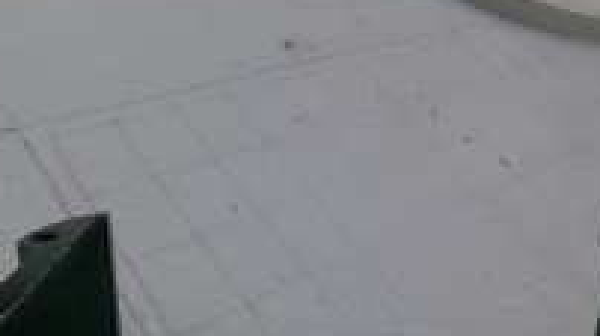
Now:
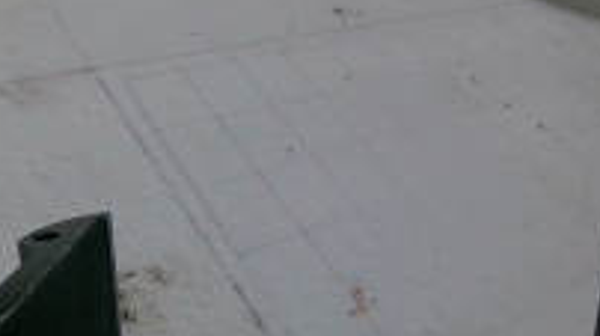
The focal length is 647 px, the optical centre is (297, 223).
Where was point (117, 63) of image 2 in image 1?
[44, 120]
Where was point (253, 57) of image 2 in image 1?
[196, 103]
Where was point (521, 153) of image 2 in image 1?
[482, 193]
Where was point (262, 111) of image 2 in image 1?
[204, 165]
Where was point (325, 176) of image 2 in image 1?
[272, 237]
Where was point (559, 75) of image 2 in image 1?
[522, 102]
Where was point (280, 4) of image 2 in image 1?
[226, 40]
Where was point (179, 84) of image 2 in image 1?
[113, 140]
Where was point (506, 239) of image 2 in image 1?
[467, 294]
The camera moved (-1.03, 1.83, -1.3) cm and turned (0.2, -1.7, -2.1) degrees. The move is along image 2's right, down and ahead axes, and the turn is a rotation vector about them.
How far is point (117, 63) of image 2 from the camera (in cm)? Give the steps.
Match in image 1: (44, 120)
Lens distortion: small
Corrected for the turn = (44, 120) rotated by (-0.2, 1.7, 2.1) degrees = (70, 115)
Disparity in y = 115 - 63 = 52 px
Pixels from centre = 115 - 223 = -108 px
Depth = (focal length * move down - pixels from centre * move ahead) / disparity = (647 * 1.83 - (-108) * (-1.3)) / 52 = (1184.01 - 140.4) / 52 = 1043.61 / 52 = 20.1 cm
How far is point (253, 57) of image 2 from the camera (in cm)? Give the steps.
Match in image 1: (196, 103)
Lens distortion: small
Corrected for the turn = (196, 103) rotated by (-0.2, 1.7, 2.1) degrees = (220, 103)
Disparity in y = 103 - 57 = 46 px
Pixels from centre = 103 - 223 = -120 px
Depth = (focal length * move down - pixels from centre * move ahead) / disparity = (647 * 1.83 - (-120) * (-1.3)) / 46 = (1184.01 - 156) / 46 = 1028.01 / 46 = 22.3 cm
